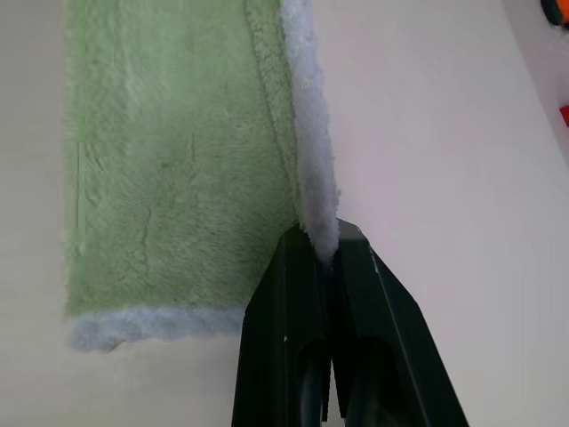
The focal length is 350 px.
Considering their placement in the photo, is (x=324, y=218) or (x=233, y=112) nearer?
(x=324, y=218)

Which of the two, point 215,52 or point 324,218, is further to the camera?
point 215,52

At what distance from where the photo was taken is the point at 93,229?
0.310 ft

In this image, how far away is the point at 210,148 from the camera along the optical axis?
4.09 inches

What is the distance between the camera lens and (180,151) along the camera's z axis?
0.104 meters

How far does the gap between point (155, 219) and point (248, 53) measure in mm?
57

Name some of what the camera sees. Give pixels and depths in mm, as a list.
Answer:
- towel [178,160]: 103 mm

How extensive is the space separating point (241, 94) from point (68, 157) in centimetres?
5.3

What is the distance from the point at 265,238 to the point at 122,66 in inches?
2.78

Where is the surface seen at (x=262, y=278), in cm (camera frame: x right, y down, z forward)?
(-0.4, 1.3, 7.1)

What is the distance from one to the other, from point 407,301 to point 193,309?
0.176 ft

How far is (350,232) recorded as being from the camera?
0.075 meters

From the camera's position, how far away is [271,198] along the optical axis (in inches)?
3.90

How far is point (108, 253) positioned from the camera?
0.093 metres

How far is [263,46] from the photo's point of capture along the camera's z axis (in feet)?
0.347

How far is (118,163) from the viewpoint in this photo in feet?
0.330

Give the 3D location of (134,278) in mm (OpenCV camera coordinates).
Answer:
(-38, 17, 91)
